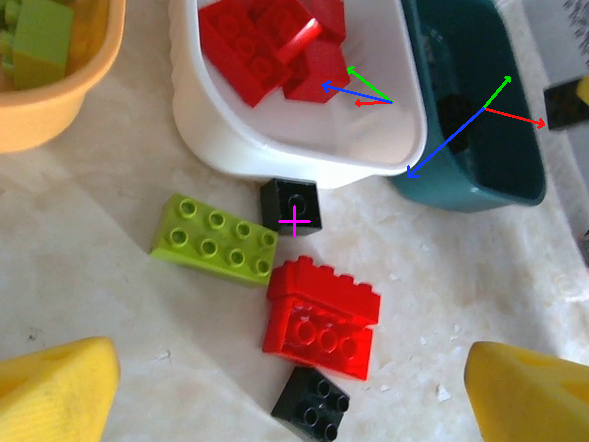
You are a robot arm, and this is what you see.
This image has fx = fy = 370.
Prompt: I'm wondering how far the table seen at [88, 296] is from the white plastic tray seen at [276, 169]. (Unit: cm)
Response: 11.3

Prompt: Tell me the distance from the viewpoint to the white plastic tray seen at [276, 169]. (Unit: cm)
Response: 20.6

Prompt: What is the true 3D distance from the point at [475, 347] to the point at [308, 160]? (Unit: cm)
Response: 11.8

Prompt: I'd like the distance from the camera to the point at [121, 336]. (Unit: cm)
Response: 17.4

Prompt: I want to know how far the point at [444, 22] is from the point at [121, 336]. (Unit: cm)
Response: 43.4

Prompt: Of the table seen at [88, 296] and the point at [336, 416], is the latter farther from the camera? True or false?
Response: True.

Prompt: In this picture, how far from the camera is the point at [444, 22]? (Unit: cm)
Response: 40.5

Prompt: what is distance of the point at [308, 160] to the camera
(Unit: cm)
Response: 18.5

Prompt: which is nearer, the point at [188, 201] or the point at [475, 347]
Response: point at [475, 347]

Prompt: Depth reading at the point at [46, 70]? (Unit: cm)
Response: 16.1

